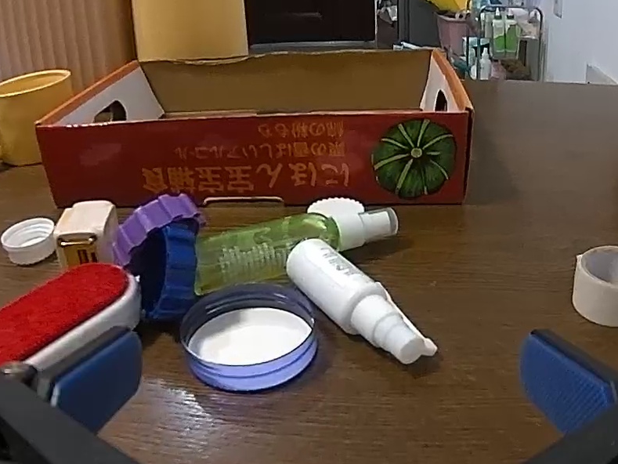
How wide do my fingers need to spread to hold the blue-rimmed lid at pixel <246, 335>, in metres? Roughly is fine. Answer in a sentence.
Width-wise, the blue-rimmed lid at pixel <246, 335> comes in at 0.07 metres.
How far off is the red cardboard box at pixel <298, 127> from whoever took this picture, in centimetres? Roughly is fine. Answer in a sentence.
From the lens, the red cardboard box at pixel <298, 127> is about 40 centimetres away.
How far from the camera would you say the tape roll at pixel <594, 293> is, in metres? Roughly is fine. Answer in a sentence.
The tape roll at pixel <594, 293> sits 0.28 metres from the camera.
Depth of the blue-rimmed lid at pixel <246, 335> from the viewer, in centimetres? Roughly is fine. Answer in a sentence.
Measured from the camera, the blue-rimmed lid at pixel <246, 335> is 29 centimetres away.
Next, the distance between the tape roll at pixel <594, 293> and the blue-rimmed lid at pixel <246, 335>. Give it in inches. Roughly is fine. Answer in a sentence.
distance from the tape roll at pixel <594, 293> to the blue-rimmed lid at pixel <246, 335> is roughly 7 inches
